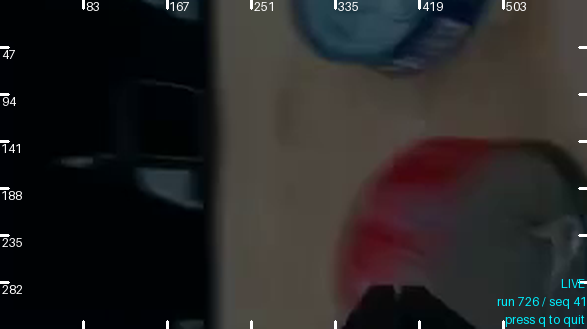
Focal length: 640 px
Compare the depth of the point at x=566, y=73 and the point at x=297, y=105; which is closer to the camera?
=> The point at x=566, y=73
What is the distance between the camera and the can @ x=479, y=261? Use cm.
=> 20.2 cm
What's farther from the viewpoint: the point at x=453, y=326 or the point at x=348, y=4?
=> The point at x=348, y=4
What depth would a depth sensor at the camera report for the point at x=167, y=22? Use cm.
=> 39.4 cm
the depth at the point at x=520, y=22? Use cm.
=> 23.7 cm
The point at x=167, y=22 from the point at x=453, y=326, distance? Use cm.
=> 34.3 cm
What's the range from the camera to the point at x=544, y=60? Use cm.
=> 22.9 cm
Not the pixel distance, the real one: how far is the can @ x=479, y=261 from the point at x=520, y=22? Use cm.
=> 9.5 cm
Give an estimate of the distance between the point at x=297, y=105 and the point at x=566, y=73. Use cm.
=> 14.4 cm
